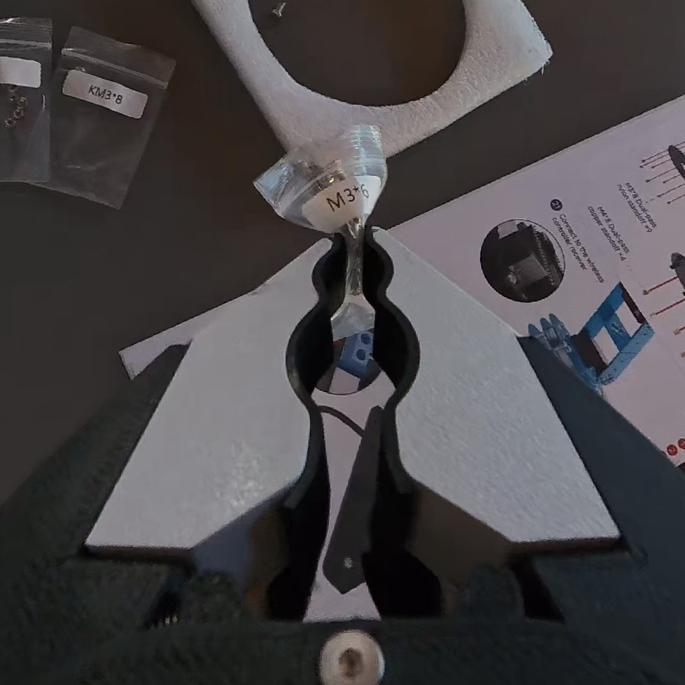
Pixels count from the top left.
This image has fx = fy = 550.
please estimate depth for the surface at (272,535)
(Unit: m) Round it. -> 0.07
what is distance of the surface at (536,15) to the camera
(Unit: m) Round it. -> 0.23
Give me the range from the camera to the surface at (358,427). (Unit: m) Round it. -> 0.20
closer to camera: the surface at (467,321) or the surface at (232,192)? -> surface at (467,321)
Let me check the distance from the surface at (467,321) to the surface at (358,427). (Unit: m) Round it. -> 0.11
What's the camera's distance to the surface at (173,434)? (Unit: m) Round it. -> 0.08
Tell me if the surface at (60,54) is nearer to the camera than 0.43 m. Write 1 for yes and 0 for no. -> 1
